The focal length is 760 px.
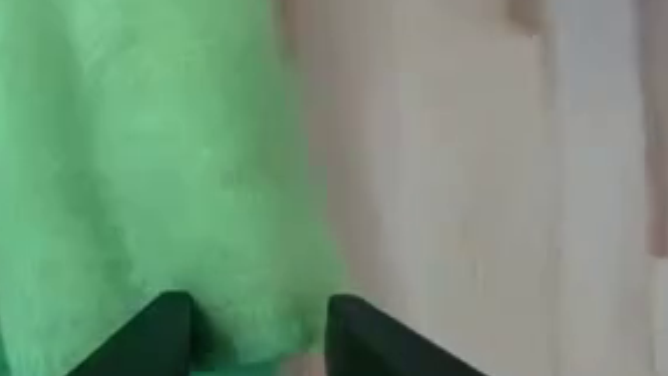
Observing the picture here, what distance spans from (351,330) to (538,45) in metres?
0.14

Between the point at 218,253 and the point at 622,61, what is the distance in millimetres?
160

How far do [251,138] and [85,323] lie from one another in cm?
3.8

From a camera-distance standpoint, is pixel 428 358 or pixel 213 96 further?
pixel 213 96

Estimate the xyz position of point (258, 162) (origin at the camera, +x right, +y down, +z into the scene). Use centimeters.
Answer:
(-1.2, -0.4, 11.6)

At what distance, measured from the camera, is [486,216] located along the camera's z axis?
0.19 meters

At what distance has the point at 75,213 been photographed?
0.366 ft

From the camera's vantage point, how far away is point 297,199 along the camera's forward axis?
0.12 meters

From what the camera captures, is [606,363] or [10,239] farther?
[606,363]

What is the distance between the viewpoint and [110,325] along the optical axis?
4.28 inches

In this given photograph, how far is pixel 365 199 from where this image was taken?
16.5 centimetres

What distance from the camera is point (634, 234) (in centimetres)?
22.4

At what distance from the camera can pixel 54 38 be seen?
0.11 meters

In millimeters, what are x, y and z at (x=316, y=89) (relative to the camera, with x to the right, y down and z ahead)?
(-4, -21, 161)

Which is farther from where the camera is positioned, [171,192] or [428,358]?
[171,192]

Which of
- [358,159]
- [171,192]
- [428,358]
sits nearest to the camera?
[428,358]

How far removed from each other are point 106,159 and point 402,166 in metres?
0.08

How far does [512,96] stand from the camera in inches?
7.85

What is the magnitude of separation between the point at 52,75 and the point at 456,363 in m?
0.07

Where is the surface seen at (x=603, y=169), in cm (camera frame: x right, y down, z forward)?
(7.1, -0.5, 21.9)

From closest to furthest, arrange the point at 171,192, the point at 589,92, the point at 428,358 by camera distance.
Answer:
the point at 428,358 → the point at 171,192 → the point at 589,92

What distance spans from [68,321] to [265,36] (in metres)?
0.05

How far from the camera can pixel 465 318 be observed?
179 millimetres
